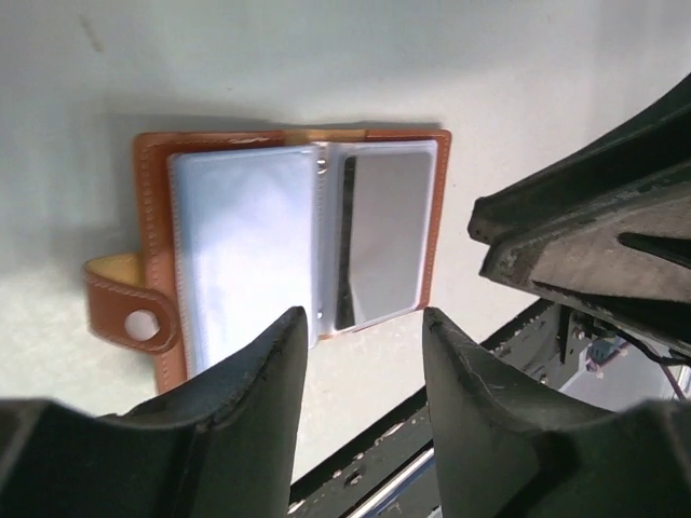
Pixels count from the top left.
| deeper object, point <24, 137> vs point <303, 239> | Point <303, 239>. |
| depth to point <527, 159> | 30.2 cm. |
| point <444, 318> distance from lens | 12.7 cm. |
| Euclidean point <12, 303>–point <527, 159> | 28.4 cm. |
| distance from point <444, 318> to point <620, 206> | 5.5 cm. |
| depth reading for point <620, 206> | 11.8 cm. |
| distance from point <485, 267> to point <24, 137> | 14.2 cm. |
